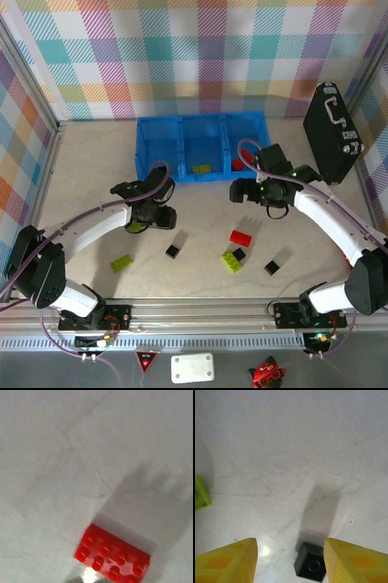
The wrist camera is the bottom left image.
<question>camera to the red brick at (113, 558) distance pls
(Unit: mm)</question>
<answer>around 225 millimetres</answer>
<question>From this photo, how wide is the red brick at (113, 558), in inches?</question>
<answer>around 1.4 inches</answer>
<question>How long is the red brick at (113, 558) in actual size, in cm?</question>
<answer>around 6.2 centimetres</answer>
